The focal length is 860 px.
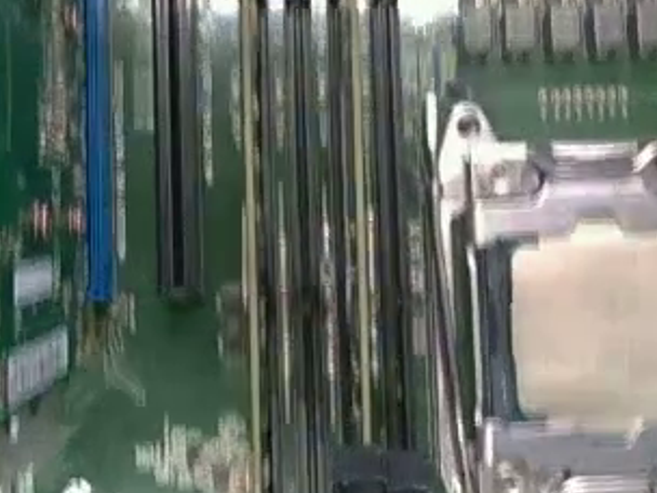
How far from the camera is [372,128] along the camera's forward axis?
0.20 meters

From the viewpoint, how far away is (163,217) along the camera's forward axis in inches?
7.73

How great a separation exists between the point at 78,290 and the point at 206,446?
0.05 metres

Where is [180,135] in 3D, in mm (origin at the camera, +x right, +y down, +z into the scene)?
(-34, -26, 196)

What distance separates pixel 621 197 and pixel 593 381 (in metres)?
0.04

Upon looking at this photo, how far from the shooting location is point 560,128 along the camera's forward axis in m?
0.20

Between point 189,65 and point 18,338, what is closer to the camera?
point 18,338

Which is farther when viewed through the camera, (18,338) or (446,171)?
(446,171)

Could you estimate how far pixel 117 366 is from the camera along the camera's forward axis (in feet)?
0.66

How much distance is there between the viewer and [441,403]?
0.656 ft

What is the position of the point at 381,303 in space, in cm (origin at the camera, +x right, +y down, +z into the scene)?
(1.2, 1.3, 19.9)

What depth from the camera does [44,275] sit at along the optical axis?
0.516ft

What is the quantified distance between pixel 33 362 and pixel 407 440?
89 millimetres

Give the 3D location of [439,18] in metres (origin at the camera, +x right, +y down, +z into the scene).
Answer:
(0.026, -0.054, 0.199)

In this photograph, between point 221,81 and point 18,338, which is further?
point 221,81

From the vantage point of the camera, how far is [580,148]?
197 millimetres

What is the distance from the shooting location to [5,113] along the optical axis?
0.14m

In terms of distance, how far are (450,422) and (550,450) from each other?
23 mm

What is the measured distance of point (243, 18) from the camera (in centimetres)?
18.8

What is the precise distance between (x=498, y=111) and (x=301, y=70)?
47 mm

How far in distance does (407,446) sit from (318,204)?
0.06m
